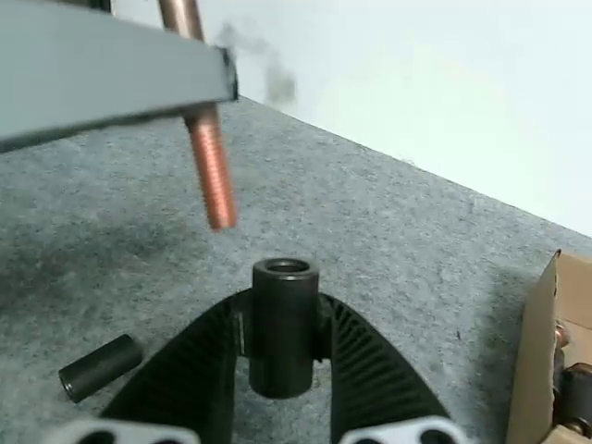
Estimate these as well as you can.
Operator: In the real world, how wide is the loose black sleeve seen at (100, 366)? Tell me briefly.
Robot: Looks like 1.7 cm.
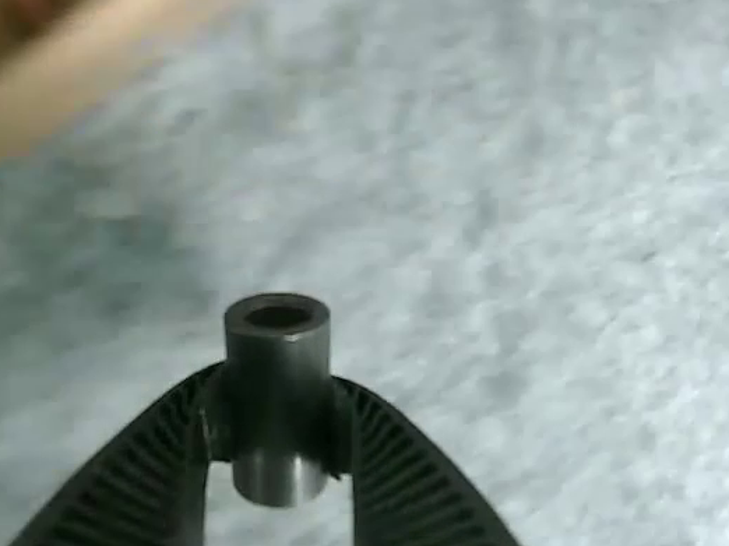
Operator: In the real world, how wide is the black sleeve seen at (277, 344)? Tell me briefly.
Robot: Looks like 2.2 cm.
